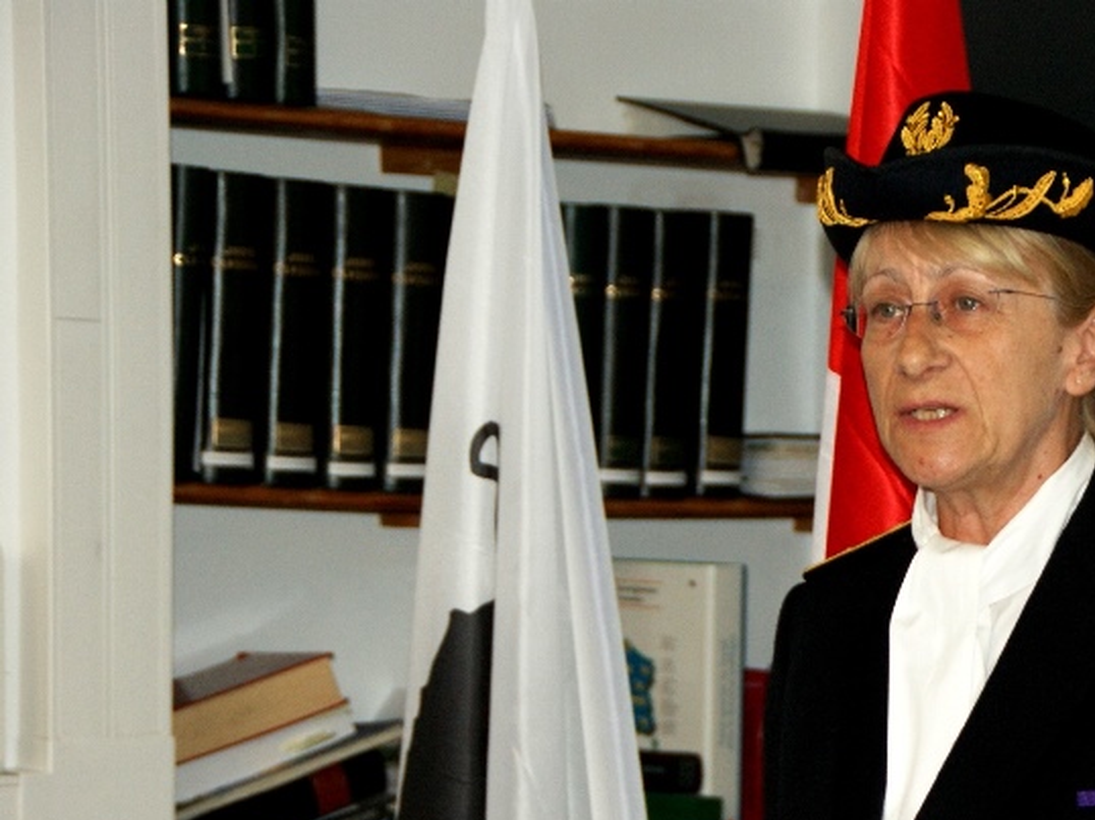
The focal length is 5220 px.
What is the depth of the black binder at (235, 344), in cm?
506.6
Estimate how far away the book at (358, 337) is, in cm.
517.5
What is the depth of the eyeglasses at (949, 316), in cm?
330.4
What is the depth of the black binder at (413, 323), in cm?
522.9
